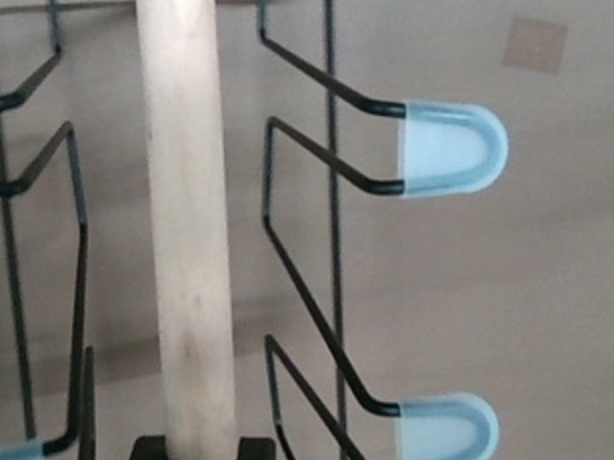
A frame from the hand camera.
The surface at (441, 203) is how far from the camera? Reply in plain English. Depth: 15.1 inches.
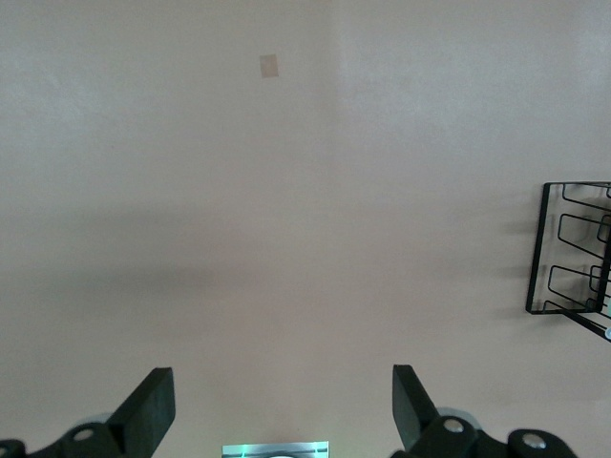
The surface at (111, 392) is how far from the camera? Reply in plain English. Depth: 24.8 inches.
